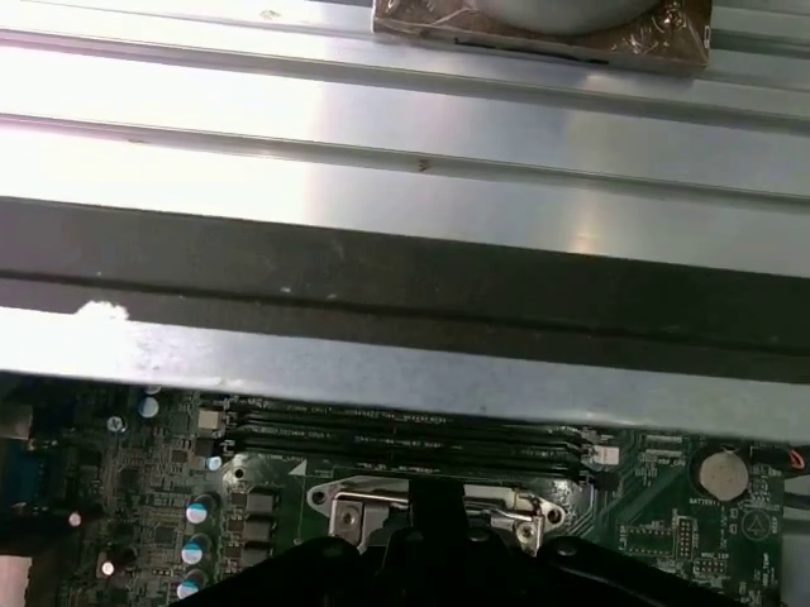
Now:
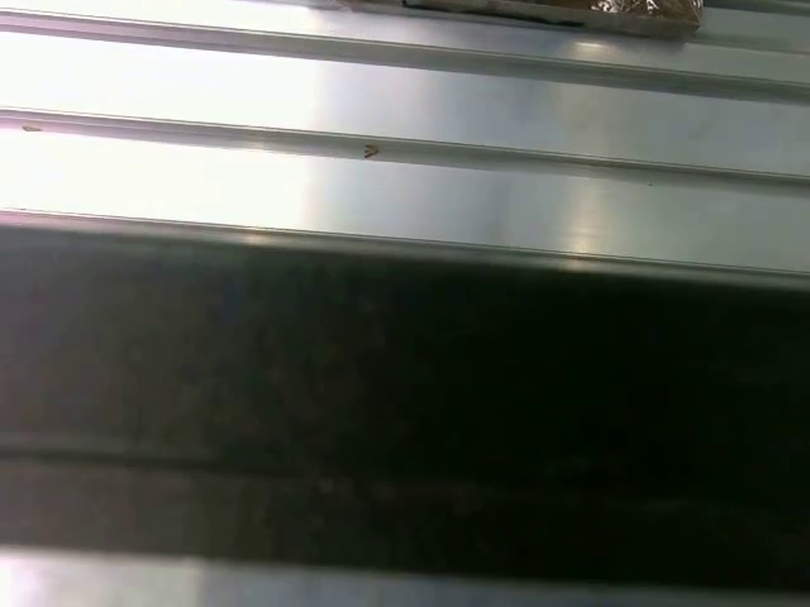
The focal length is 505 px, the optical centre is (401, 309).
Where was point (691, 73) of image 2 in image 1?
[698, 106]
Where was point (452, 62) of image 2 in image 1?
[494, 91]
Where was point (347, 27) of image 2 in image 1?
[403, 59]
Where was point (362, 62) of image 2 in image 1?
[417, 89]
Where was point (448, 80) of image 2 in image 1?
[490, 106]
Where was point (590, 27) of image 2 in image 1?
[613, 64]
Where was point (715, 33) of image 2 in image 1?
[722, 72]
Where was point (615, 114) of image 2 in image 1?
[633, 139]
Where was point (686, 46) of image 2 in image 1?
[695, 82]
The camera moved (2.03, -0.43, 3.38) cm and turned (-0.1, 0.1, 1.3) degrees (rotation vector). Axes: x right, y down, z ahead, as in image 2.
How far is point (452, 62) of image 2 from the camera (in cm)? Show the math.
Match in image 1: (494, 91)
Lens distortion: small
With the camera's turn undone = (494, 91) rotated by (0.1, -0.1, -1.3) degrees = (488, 88)
Disparity in x = 488 - 452 = 36 px
Pixels from centre = 488 - 401 = 87 px
Depth = (focal length * move right - pixels from centre * move ahead) / disparity = (505 * 2.03 - 87 * 3.38) / 36 = (1025.15 - 294.06) / 36 = 731.09 / 36 = 20.3 cm
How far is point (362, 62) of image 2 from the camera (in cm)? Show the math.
Match in image 1: (417, 89)
Lens distortion: small
With the camera's turn undone = (417, 89) rotated by (0.1, -0.1, -1.3) degrees = (411, 88)
Disparity in x = 411 - 362 = 49 px
Pixels from centre = 411 - 401 = 10 px
Depth = (focal length * move right - pixels from centre * move ahead) / disparity = (505 * 2.03 - 10 * 3.38) / 49 = (1025.15 - 33.8) / 49 = 991.35 / 49 = 20.2 cm
